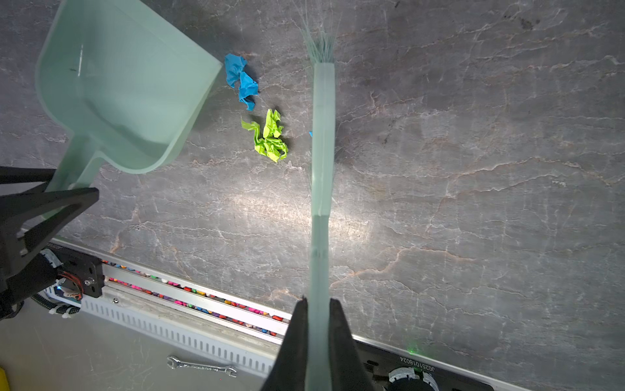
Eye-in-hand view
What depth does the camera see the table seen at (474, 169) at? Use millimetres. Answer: That's 222 millimetres.
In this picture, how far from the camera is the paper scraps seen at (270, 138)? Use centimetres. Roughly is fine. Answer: Approximately 25 centimetres.
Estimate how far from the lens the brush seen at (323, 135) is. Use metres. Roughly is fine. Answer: I'd estimate 0.10 metres.
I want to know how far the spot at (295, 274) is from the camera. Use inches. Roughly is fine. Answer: Looks like 12 inches.
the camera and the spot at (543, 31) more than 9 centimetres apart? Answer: yes
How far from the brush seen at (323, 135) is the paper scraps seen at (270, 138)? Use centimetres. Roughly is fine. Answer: ~16 centimetres
